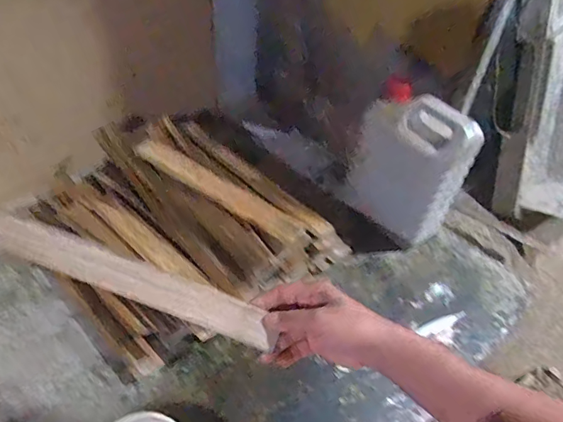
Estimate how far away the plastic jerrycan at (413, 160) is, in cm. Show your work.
Edges: (439, 98), (376, 225)
Actual span ≈ 23.6 cm
Span in the image = √((439 − 376)² + (225 − 98)²) = 142 px
Focal length ≈ 460 px
Depth = focal length × actual span / span in the image = 460 × 23.6 / 142 = 76.5 cm
